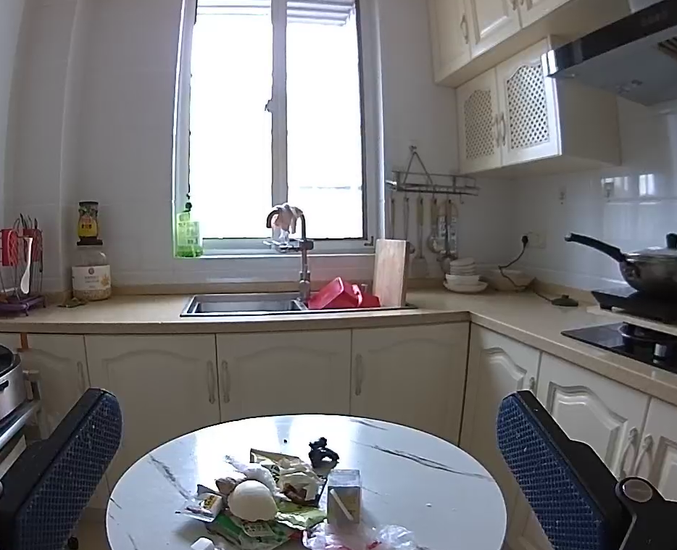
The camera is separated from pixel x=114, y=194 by 165.5 centimetres.
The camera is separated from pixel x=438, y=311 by 147.6 centimetres.
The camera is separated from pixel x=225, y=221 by 191.8 centimetres.
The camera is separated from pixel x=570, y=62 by 108.4 centimetres.
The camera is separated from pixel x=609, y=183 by 149.7 centimetres.
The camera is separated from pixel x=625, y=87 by 112.2 centimetres.
